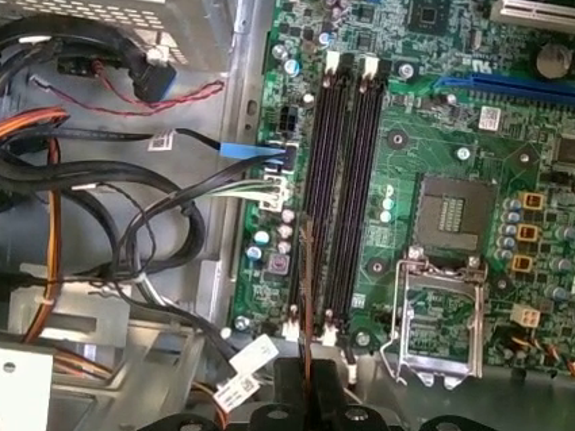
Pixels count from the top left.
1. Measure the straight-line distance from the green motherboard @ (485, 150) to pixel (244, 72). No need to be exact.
15 cm.
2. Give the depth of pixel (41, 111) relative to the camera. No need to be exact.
26 cm.
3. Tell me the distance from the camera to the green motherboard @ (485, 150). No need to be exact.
31 cm.
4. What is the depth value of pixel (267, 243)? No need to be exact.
31 cm.
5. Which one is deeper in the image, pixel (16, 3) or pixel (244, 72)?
Pixel (244, 72).
